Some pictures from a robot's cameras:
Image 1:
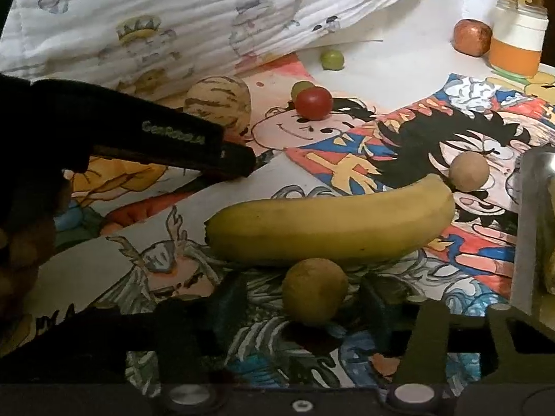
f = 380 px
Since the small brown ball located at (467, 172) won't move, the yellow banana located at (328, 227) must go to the right in the image to meet it.
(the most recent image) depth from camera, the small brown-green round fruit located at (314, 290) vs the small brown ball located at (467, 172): closer
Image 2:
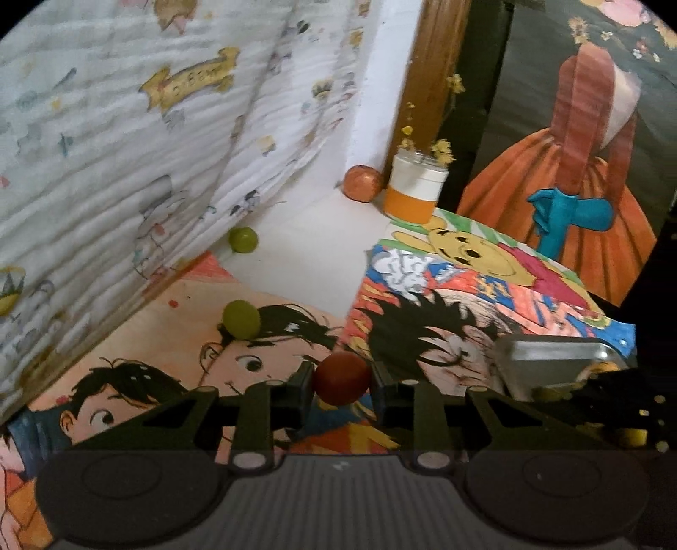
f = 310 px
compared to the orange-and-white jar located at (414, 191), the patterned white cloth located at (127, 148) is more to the left in this shot.
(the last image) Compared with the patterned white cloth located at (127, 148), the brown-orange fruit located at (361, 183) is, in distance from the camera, farther.
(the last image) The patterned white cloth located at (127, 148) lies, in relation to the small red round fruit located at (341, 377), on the left side of it in the image.
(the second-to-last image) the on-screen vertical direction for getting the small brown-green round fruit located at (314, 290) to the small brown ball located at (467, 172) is up
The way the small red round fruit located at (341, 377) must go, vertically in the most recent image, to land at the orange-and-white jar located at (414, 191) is up.
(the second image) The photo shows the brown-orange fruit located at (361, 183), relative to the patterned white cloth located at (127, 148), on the right.
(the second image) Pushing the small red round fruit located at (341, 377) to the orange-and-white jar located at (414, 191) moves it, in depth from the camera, farther
